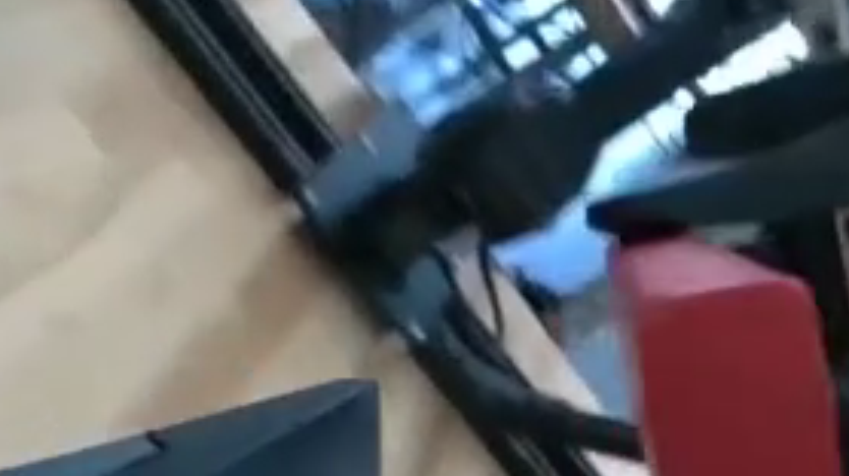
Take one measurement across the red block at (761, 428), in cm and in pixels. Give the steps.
True size ~ 1.7 cm
Edge pixels: (648, 450), (834, 414)
Size in the image = sqrt((834 - 648)**2 + (450 - 414)**2) = 189 px
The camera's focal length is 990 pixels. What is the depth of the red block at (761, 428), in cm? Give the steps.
Depth = focal length * true size / size in the image = 990 * 1.7 / 189 = 8.9 cm
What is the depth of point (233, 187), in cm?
59.0
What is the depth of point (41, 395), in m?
0.414
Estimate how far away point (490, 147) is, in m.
0.584
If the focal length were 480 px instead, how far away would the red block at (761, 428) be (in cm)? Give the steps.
Depth = focal length * true size / size in the image = 480 * 1.7 / 189 = 4.3 cm
